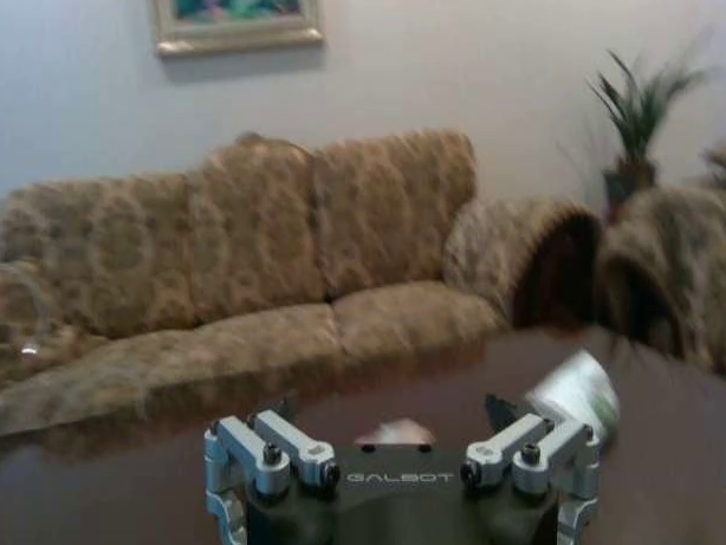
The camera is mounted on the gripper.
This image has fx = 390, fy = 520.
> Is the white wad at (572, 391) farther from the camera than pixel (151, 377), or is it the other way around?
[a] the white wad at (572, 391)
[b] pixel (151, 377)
b
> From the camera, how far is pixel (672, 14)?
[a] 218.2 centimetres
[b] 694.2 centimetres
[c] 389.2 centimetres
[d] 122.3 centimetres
a
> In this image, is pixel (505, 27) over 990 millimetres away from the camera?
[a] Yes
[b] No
a
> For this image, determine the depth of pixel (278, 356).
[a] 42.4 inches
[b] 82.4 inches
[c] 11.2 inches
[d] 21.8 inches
a
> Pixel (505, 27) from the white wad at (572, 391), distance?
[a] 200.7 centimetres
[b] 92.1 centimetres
a
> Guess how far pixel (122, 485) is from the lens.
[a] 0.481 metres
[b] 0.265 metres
a
